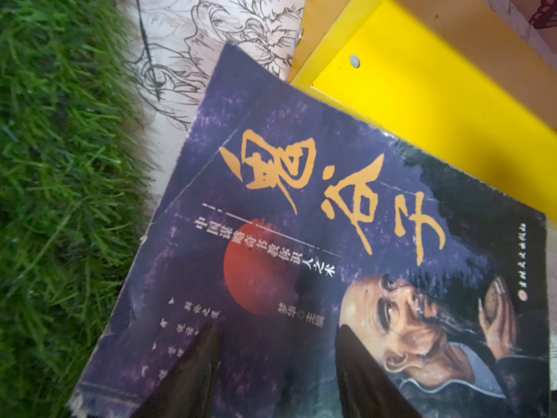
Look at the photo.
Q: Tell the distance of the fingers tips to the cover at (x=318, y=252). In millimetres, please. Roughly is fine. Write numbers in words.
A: thirty-seven millimetres
